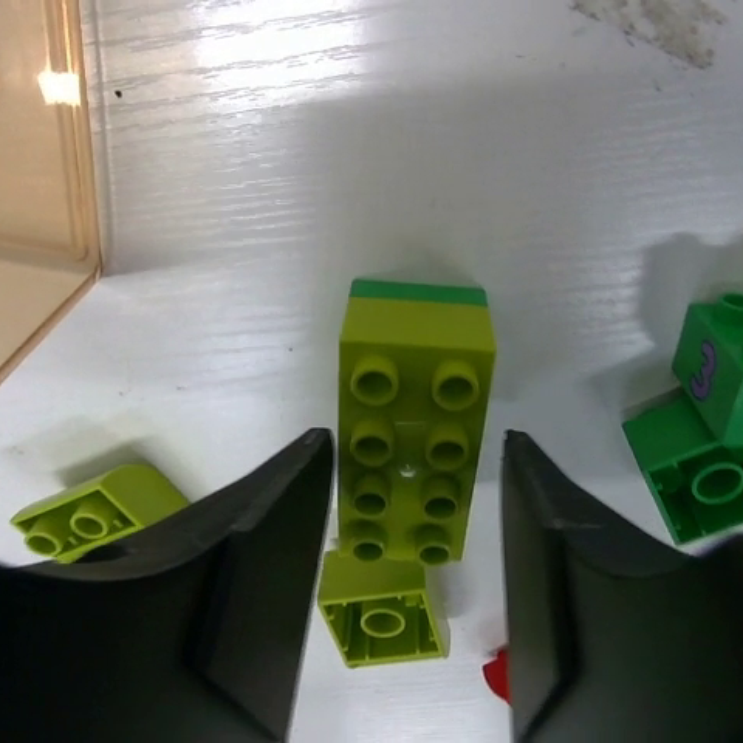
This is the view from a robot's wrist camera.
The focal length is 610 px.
From the fingertips, the distance to the amber tub located at (3, 171) comes to 10.6 cm.
The long lime brick located at (415, 380) sits 12.5 cm from the camera.
